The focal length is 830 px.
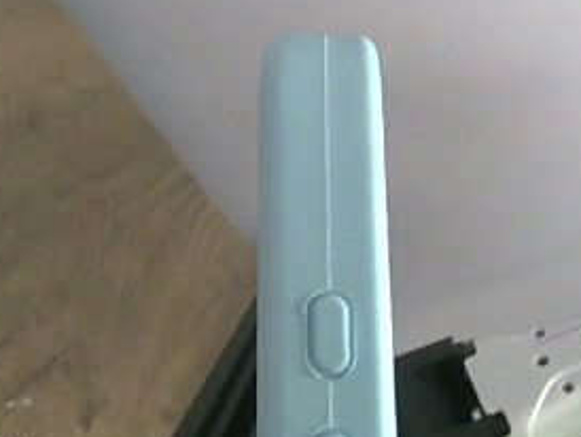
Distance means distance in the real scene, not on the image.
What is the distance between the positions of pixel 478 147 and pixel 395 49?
0.110 m

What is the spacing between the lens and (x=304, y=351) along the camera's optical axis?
7.3 centimetres

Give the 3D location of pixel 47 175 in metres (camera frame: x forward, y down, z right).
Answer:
(0.517, -0.027, -0.150)

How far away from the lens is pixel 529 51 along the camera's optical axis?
26.85 inches

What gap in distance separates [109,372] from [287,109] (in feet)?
1.298

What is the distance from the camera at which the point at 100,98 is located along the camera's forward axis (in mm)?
644

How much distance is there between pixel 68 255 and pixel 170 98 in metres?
0.285

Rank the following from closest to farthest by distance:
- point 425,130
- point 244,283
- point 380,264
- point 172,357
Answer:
1. point 380,264
2. point 172,357
3. point 244,283
4. point 425,130

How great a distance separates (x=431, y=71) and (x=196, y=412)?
1.176ft

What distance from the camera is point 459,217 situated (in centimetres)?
73.1

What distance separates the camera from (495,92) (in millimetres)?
695

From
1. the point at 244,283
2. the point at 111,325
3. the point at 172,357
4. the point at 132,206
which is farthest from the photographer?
the point at 244,283

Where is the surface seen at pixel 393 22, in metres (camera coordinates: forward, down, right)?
(0.694, -0.164, 0.086)

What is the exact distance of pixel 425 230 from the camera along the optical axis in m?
0.739

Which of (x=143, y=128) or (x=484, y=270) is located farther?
(x=484, y=270)

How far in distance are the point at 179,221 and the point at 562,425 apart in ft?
1.078

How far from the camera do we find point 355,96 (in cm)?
8.2

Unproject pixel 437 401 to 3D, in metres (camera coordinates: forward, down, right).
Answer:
(0.425, 0.094, 0.076)

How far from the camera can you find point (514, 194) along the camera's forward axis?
2.351 ft

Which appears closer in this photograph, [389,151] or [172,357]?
[172,357]

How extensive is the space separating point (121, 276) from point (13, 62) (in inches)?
6.67

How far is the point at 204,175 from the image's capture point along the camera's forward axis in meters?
0.755

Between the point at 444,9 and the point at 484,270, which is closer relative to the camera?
the point at 444,9
